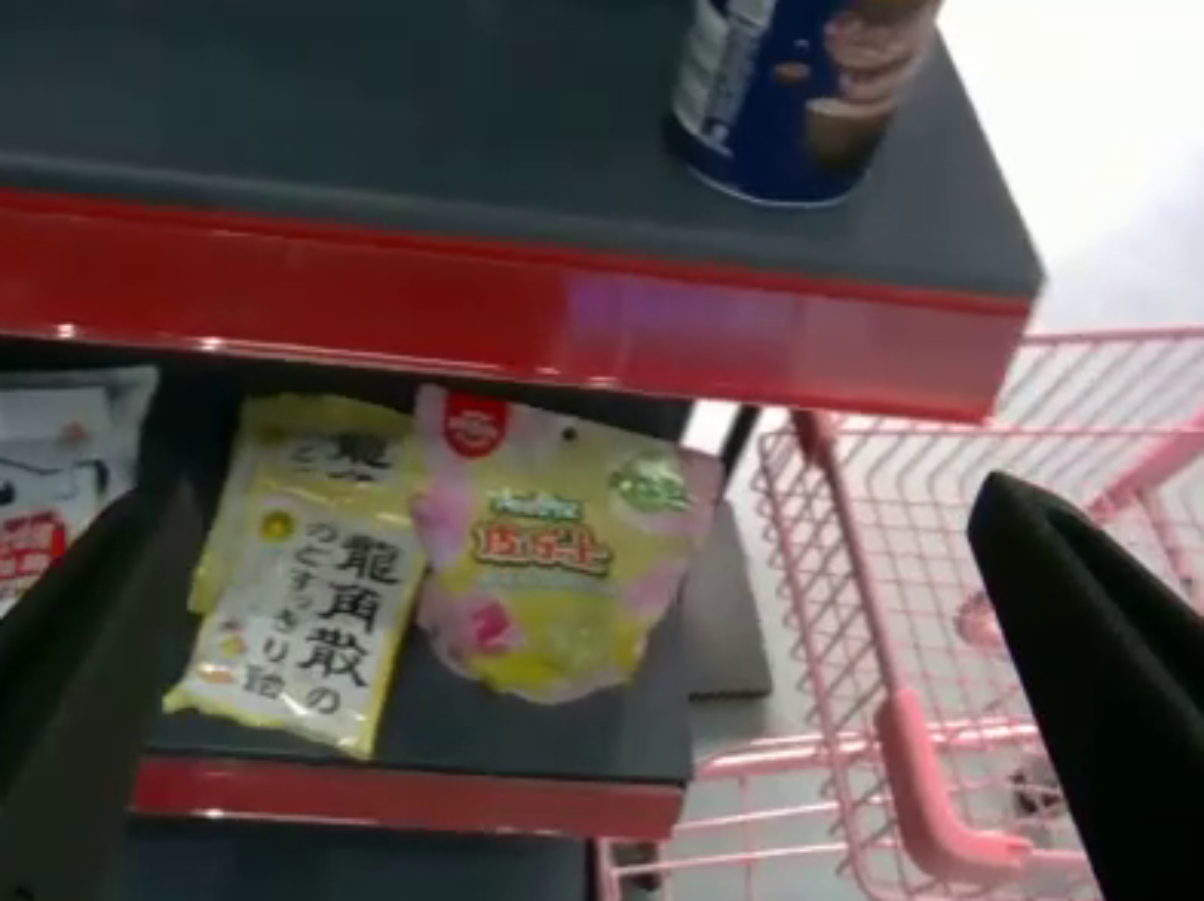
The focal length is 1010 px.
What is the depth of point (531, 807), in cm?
64.1
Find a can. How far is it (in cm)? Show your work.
Location: (801, 56)
Edge pixels: (672, 98), (899, 98)
Size in the image = 899 - 672 = 227 px
Real size: about 6.2 cm
Distance = focal length * real size / size in the image = 1010 * 6.2 / 227 = 27.6 cm
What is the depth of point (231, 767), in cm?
62.0
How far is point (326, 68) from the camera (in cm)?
31.7
